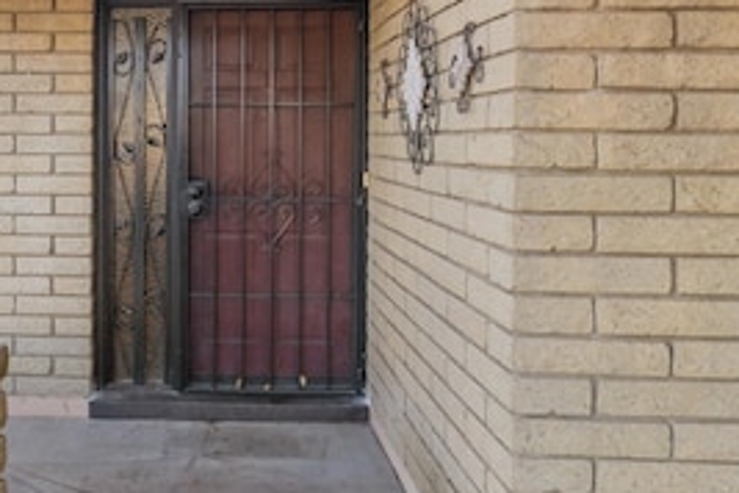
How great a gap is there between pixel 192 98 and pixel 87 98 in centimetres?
57

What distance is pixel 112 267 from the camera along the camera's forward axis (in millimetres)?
4516

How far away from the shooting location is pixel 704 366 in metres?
2.62

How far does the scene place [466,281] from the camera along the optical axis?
117 inches

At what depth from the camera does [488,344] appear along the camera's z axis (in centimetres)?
275

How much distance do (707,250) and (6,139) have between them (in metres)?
3.22

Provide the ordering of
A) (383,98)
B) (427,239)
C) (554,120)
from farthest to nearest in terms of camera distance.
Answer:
(383,98), (427,239), (554,120)

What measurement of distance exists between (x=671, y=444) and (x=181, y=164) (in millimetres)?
2726

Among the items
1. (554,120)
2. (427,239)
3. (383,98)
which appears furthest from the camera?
(383,98)

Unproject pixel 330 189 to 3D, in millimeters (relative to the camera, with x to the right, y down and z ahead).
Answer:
(-229, -316, 4672)

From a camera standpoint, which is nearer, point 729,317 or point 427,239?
point 729,317

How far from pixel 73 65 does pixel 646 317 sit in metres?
2.97

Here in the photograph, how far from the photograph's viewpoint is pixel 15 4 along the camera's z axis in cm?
404

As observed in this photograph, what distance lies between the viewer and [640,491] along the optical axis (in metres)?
2.64

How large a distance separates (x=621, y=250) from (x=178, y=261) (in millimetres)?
2597

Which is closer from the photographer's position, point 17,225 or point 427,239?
point 427,239

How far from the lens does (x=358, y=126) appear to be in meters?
4.62

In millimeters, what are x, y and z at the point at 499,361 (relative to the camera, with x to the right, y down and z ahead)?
(344, 316, 2651)

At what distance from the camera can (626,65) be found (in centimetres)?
250

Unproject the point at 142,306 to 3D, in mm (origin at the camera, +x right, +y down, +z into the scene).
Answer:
(-1254, 333, 4579)

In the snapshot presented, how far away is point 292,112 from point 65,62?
4.12 feet

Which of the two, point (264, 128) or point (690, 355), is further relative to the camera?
point (264, 128)

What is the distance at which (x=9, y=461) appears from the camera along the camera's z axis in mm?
3759
